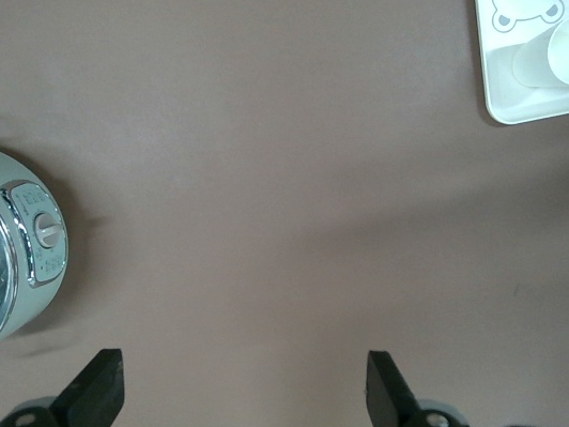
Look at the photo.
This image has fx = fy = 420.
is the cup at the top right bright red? no, the cup at the top right is white.
Could you tell me how far apart the spot at pixel x=536, y=131 and the tray at x=497, y=84 really are (centimeters)? Just about 8.5 centimeters.
In this picture, how far from the camera is the spot at pixel x=494, y=103 (centimeters)? It's roughly 54.9 centimeters from the lens.
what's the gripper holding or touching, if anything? it isn't holding anything, there's just bare surface in view between its fingers.
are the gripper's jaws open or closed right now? they're wide open
What's the camera depth reading for the tray at x=497, y=84 (centimeters)? Roughly 54.7 centimeters.
Could you estimate how far the spot at pixel x=354, y=359 is from the camera (centimeters)? 59.8 centimeters.
